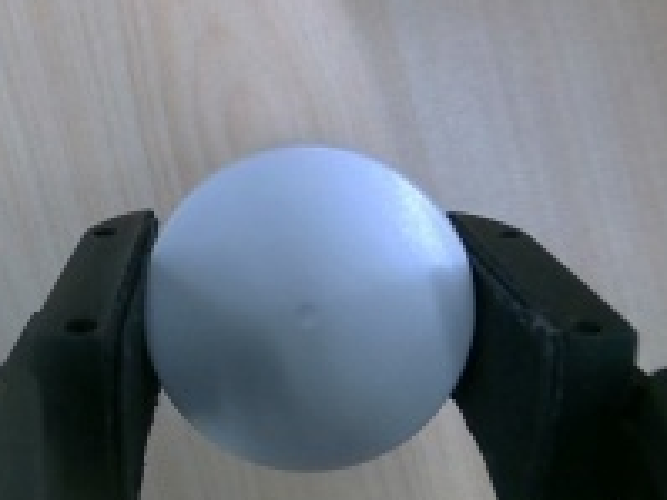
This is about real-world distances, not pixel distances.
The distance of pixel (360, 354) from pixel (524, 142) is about 96 millimetres.
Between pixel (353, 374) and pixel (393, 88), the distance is 92 millimetres.
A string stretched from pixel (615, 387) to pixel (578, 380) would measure 4 millimetres.
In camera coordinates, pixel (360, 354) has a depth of 79 millimetres.
